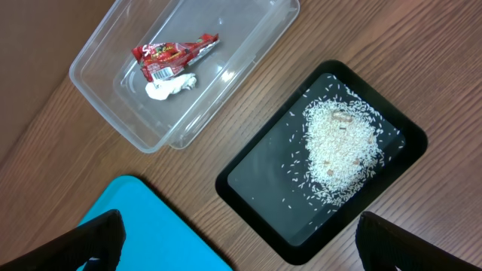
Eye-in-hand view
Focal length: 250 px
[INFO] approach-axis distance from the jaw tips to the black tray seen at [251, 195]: 266 millimetres.
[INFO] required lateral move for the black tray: Right.
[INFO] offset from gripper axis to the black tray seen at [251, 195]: 21 millimetres to the right and 197 millimetres down.
